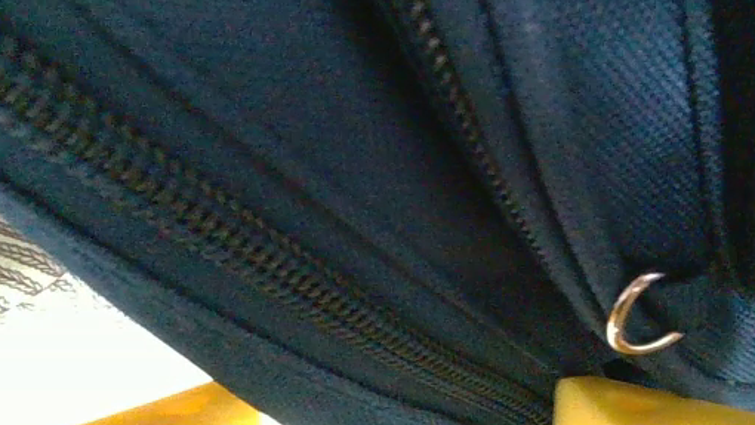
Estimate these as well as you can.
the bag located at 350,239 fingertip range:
0.039 meters
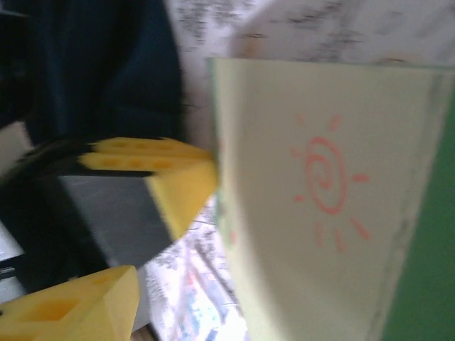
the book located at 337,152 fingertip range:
0.055 meters
